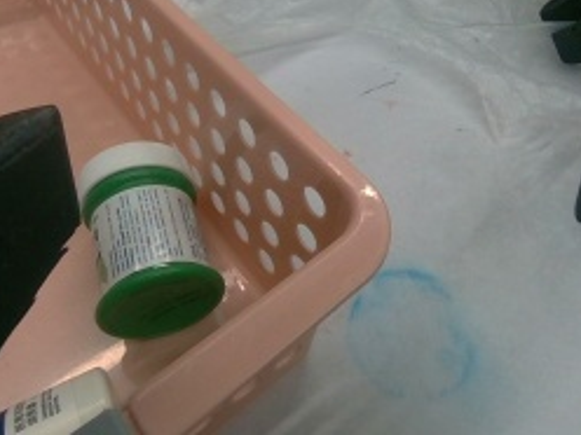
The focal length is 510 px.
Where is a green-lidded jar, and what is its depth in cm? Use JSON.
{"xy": [144, 235], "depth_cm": 15.5}
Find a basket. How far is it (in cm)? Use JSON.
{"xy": [275, 143], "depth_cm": 13.5}
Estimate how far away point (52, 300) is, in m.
0.18
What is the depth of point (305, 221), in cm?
13.8
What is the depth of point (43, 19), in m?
0.28
